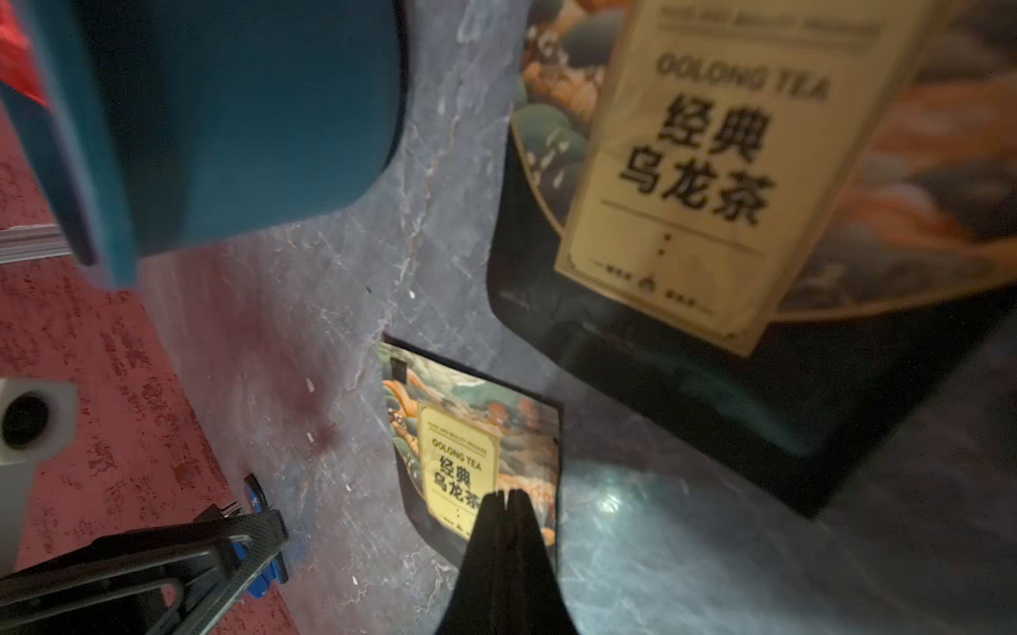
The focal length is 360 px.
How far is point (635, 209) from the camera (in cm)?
6.4
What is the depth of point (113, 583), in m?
0.118
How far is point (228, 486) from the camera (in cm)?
59.8
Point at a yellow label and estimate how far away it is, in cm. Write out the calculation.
Location: (750, 91)
Opposite edges: (611, 65), (842, 185)
Size in pixels = √((842 - 611)² + (185 - 65)²) = 260 px
True size ≈ 3.8 cm
Depth = focal length · true size / size in pixels = 360 · 3.8 / 260 = 5.3 cm
